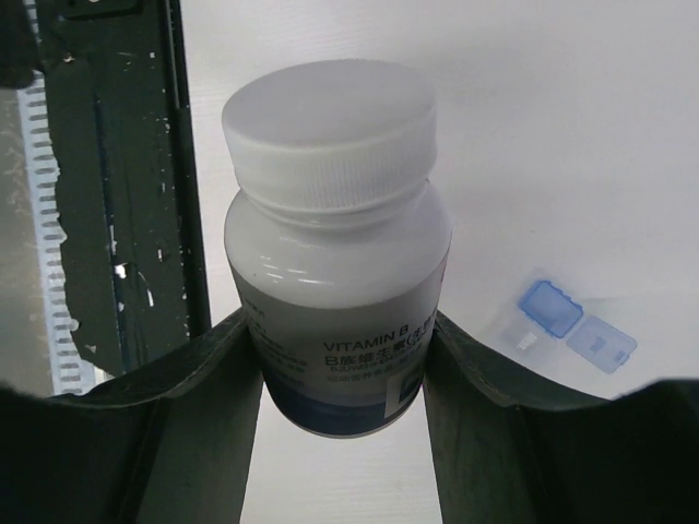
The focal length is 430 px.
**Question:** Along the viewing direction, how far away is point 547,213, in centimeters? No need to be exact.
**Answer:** 32 centimeters

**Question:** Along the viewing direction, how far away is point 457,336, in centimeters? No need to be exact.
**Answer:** 11 centimeters

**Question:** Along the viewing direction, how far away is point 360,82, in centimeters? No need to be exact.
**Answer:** 8 centimeters

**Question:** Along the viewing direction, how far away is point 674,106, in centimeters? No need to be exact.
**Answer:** 30 centimeters

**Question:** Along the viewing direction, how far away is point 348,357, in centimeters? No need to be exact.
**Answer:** 9 centimeters

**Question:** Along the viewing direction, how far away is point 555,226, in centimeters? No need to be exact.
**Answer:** 32 centimeters

